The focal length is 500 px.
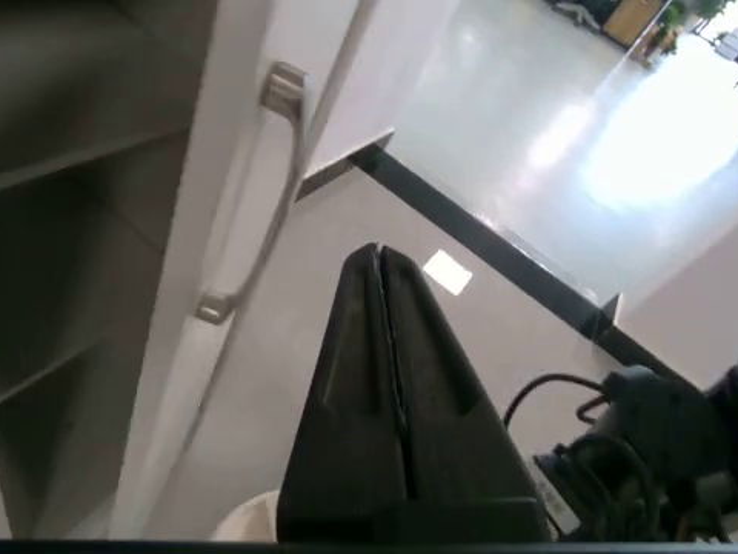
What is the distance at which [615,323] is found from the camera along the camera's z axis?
1398 mm

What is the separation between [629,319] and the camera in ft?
4.468

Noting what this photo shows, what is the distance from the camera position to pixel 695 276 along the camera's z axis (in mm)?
1234

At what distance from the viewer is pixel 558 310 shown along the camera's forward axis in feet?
5.548

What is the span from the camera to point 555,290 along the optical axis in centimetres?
168.6
